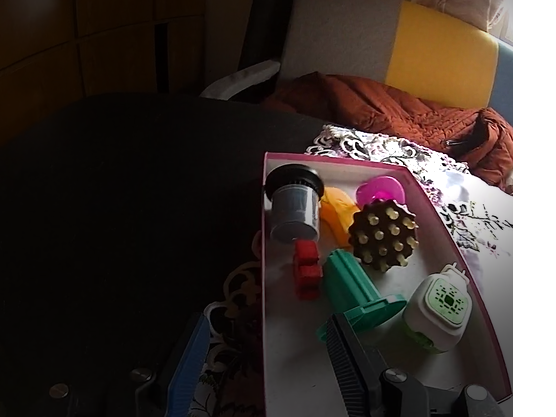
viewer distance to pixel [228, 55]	1.339 metres
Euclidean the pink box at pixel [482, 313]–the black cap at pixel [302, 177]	0.209 metres
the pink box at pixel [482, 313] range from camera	0.178 metres
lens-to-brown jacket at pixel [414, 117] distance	0.697 metres
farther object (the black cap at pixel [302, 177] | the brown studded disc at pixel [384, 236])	the black cap
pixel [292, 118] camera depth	0.515 metres
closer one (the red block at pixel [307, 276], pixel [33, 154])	the red block at pixel [307, 276]
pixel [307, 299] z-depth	0.220 metres
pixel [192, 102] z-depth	0.566 metres
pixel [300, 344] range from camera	0.190 metres
